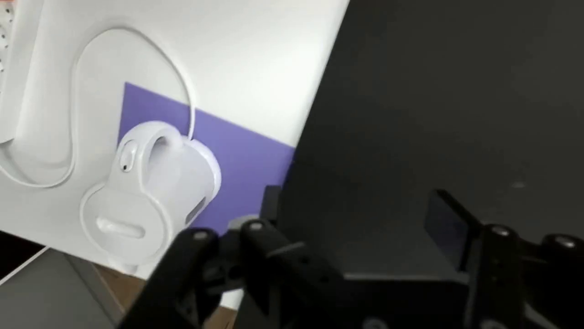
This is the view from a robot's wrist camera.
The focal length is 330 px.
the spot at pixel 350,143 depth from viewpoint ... 0.52 m
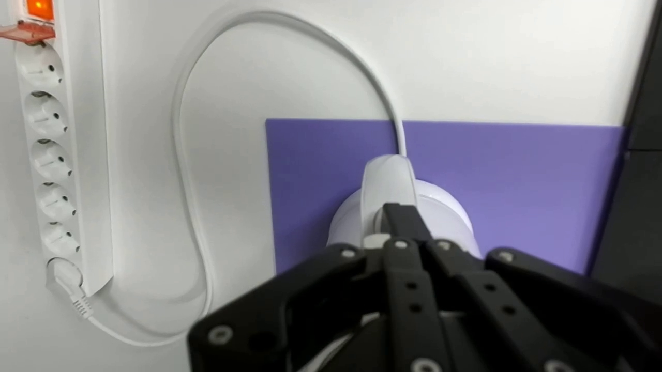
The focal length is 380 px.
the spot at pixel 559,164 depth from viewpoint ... 0.32 m
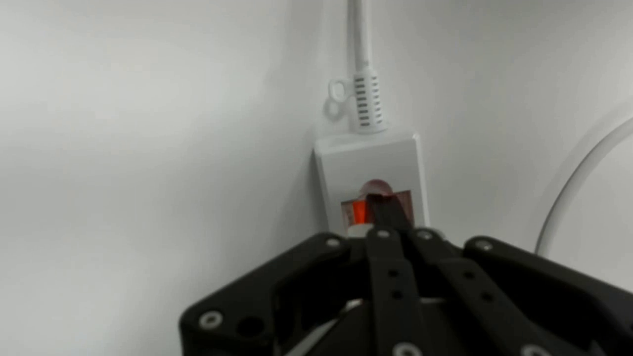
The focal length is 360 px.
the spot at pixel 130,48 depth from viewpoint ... 0.19 m
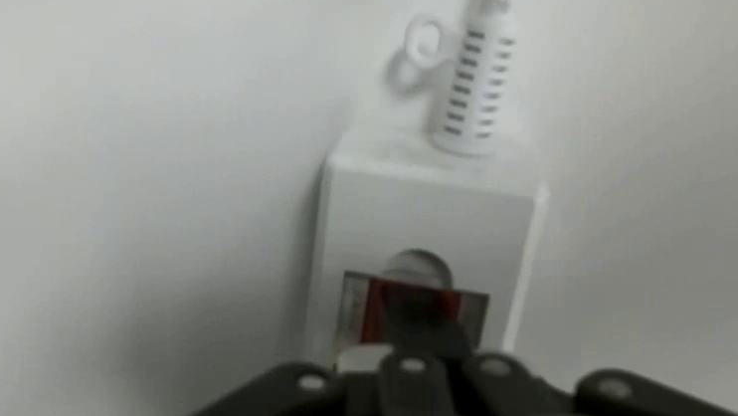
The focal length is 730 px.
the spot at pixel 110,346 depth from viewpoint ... 0.24 m
